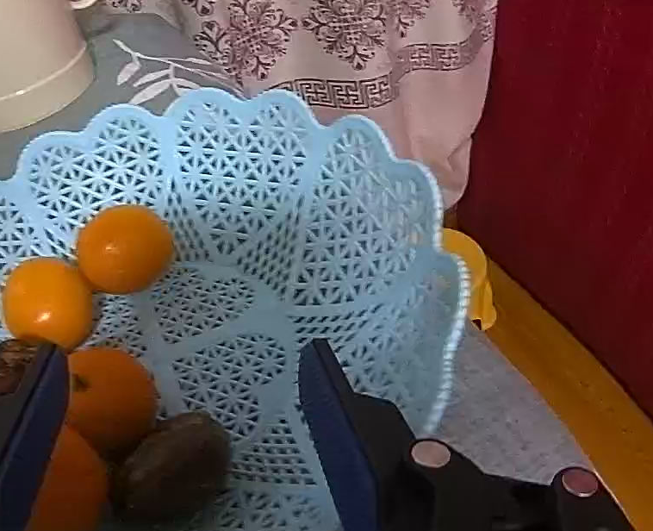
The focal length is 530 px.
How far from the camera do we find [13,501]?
68mm

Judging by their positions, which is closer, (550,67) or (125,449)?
(125,449)

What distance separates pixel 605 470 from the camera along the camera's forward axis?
82.7 centimetres

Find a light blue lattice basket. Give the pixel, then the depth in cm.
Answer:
[276,165], 22.6 cm

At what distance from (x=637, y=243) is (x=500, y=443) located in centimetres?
82.3

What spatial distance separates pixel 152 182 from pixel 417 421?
17.5 cm

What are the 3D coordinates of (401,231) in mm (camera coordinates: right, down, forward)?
(26, -11, 180)

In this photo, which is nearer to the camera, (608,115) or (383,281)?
(383,281)

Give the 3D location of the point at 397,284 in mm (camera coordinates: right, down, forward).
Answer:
(24, 6, 174)

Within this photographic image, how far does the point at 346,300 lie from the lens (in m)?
0.194

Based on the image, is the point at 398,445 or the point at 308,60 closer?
the point at 398,445

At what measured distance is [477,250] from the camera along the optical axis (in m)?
1.009

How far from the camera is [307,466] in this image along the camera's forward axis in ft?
0.490

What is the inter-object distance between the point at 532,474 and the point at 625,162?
80.9cm

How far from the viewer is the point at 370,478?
81mm

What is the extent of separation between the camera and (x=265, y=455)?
6.43 inches

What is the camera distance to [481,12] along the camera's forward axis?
878mm

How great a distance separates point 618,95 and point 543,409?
77.6 cm
